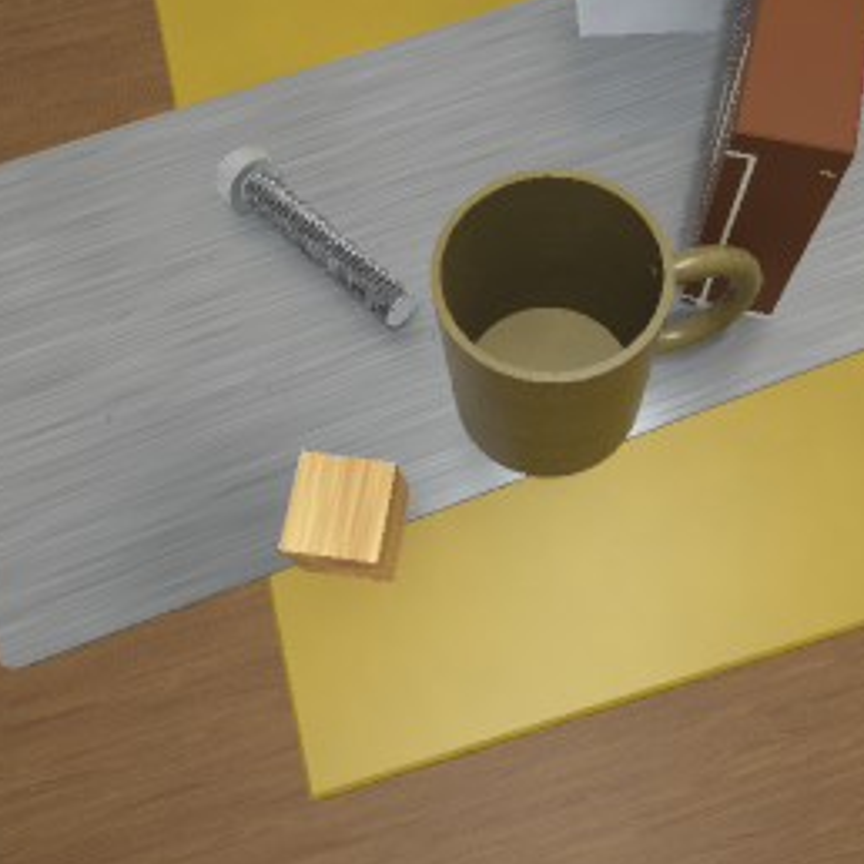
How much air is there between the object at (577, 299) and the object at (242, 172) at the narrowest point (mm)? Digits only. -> 24
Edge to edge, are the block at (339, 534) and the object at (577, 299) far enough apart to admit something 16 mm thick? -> yep
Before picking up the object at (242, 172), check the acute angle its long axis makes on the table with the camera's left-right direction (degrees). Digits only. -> 45
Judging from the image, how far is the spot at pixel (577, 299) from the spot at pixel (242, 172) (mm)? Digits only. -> 142
